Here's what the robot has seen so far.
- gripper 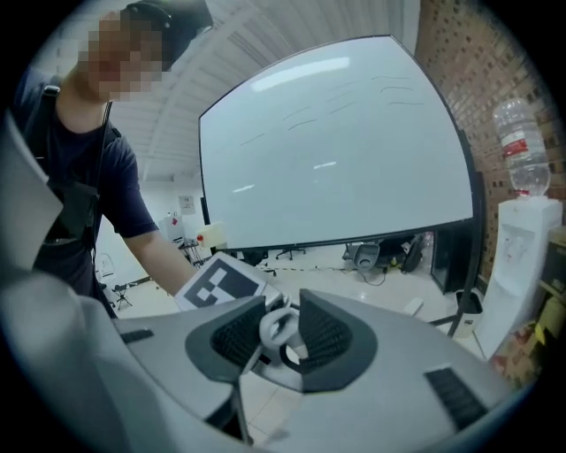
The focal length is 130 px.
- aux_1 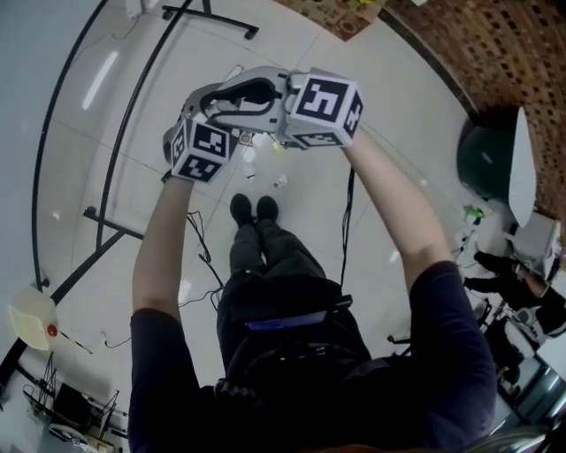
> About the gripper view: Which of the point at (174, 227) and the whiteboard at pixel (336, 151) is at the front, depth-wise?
whiteboard at pixel (336, 151)
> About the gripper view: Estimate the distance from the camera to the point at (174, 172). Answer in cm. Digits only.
319
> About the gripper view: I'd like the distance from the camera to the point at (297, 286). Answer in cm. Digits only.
165
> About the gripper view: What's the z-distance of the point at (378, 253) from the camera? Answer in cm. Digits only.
141
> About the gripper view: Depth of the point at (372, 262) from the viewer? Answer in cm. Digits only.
142
